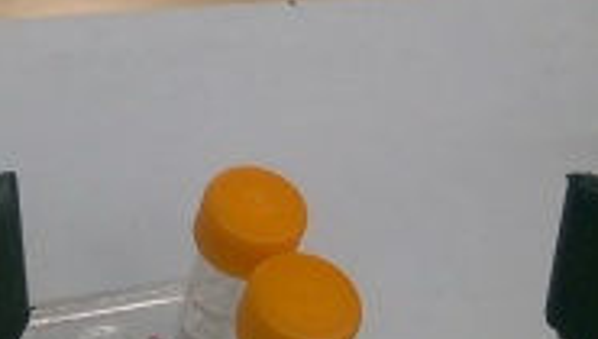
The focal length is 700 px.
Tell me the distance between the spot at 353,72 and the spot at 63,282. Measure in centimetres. Best guess: 20.7 centimetres.
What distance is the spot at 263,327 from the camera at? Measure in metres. 0.117 metres or so.
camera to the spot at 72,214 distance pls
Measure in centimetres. The camera is 26.9 centimetres from the spot at 72,214.
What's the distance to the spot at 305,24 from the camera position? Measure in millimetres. That's 414 millimetres.
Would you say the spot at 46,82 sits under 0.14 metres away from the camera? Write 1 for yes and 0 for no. 0
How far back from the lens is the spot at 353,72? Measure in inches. That's 15.4 inches.
